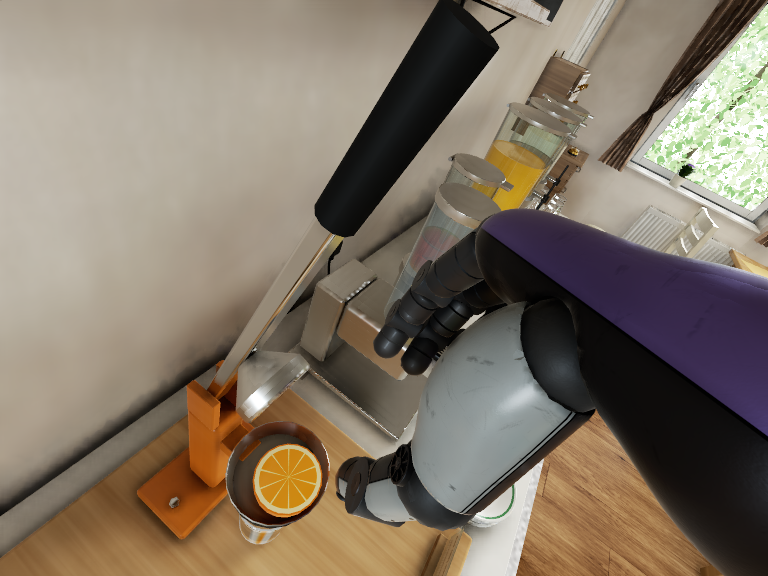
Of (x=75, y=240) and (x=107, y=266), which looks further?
(x=107, y=266)

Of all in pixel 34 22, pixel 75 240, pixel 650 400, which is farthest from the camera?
pixel 75 240

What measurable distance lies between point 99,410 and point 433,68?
2.055ft

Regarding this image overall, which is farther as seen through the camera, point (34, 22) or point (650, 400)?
point (34, 22)

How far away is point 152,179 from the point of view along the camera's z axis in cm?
38.9

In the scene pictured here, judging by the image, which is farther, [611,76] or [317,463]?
[611,76]

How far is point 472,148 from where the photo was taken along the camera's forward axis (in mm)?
1447

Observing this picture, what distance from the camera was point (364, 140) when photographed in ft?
0.542

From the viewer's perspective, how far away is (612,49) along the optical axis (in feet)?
9.494

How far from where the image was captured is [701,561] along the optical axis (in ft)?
5.666

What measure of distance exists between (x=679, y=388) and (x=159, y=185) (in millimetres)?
460

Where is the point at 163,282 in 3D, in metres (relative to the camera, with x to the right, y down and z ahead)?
(-0.288, -0.007, 0.487)

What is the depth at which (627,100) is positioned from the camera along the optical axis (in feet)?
9.786

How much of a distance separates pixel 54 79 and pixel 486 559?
0.799 m

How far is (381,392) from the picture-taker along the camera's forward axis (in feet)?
2.486

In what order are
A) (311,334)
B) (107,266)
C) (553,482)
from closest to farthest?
(107,266)
(311,334)
(553,482)

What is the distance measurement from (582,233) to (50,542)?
643 millimetres

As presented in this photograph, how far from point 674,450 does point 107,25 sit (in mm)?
413

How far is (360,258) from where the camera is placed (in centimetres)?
109.0

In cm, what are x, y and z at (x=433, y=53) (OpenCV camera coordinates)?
(1.8, -8.4, 13.4)

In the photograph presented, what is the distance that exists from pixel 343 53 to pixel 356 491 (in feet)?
1.785

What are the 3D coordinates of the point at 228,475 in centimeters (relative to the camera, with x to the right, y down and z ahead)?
(-16.5, 19.9, 39.5)

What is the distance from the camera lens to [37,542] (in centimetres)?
43.7
